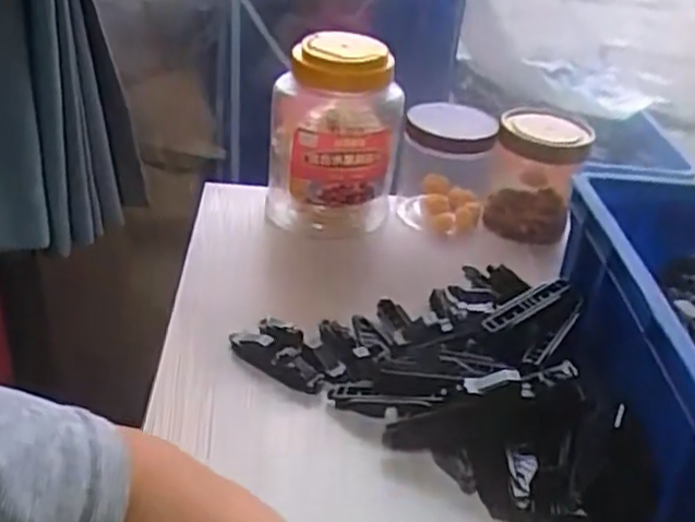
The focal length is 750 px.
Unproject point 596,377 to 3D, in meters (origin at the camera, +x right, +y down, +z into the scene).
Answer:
(0.156, 0.073, 0.474)

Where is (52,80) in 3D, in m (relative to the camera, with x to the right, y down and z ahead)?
(-0.272, -0.167, 0.693)

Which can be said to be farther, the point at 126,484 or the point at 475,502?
the point at 475,502

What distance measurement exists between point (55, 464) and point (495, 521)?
0.270m

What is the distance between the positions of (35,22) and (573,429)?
1.827 feet

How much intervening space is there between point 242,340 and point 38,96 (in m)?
0.346

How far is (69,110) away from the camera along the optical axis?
2.420 feet

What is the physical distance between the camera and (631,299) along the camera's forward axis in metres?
0.467

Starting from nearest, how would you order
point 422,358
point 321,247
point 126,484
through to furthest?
point 126,484 → point 422,358 → point 321,247

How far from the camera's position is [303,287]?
2.201 ft

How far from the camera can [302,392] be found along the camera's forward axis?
1.678 ft

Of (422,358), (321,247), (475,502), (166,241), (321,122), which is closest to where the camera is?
(475,502)

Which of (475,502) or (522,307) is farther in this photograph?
(522,307)

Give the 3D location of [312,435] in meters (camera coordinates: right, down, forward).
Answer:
(-0.023, 0.116, 0.504)

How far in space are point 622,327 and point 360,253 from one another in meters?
0.267

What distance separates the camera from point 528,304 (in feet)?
1.727

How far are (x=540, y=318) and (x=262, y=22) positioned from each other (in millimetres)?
492

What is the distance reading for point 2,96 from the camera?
28.31 inches

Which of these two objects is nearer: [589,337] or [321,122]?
[589,337]

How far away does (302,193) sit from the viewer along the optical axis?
2.184ft

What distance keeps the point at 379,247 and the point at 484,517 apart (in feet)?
0.943

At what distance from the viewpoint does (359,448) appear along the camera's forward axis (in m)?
0.487

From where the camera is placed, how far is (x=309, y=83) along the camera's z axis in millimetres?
621
